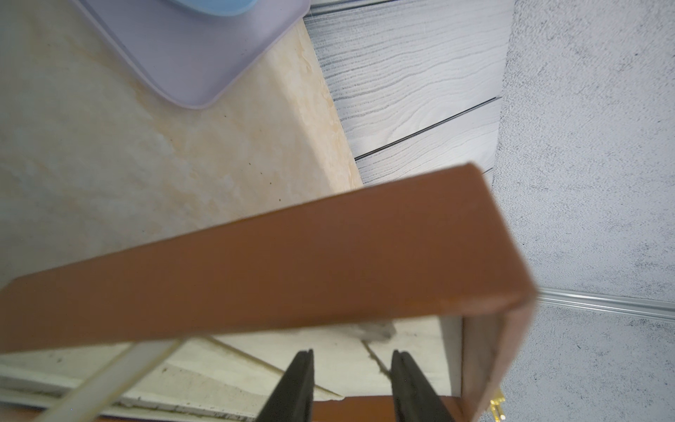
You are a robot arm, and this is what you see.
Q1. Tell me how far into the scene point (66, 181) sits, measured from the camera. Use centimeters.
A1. 13.5 centimeters

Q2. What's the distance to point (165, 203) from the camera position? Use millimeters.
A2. 179 millimeters

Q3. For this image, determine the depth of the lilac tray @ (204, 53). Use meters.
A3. 0.196 meters

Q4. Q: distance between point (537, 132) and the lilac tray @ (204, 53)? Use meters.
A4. 0.445 meters

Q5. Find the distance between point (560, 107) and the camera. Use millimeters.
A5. 332 millimeters

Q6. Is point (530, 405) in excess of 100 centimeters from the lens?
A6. nope

